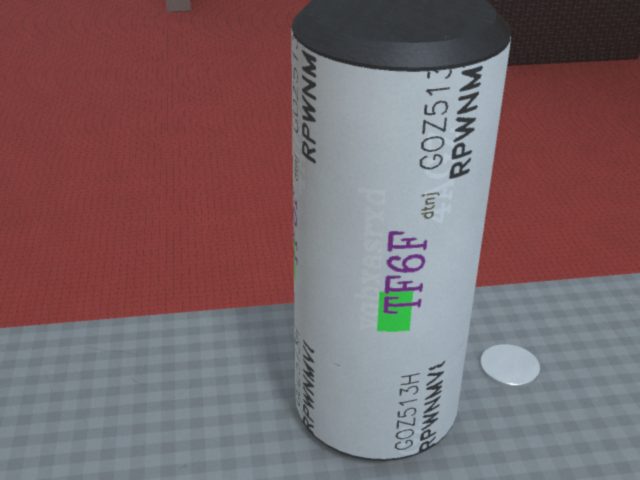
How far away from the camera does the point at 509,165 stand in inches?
68.64

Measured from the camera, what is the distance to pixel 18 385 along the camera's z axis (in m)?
0.280

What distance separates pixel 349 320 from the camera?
0.222 meters

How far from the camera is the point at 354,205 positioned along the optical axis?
201 millimetres

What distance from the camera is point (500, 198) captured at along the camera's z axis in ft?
5.354

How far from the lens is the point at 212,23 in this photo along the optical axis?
2.446m

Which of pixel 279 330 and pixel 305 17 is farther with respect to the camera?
pixel 279 330

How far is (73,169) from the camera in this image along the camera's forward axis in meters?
1.713

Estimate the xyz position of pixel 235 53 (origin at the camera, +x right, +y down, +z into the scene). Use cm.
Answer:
(-23.1, -50.9, 225.1)

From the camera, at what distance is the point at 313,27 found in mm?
190

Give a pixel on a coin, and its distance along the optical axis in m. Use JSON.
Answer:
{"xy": [510, 366], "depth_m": 0.287}

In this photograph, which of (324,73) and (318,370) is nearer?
(324,73)

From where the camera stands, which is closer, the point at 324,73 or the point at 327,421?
the point at 324,73

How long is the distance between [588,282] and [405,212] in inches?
6.29

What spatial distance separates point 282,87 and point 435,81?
6.302ft

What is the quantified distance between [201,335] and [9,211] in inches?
54.73

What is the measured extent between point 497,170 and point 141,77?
953 mm

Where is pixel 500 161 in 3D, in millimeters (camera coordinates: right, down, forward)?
(385, -167, 1758)
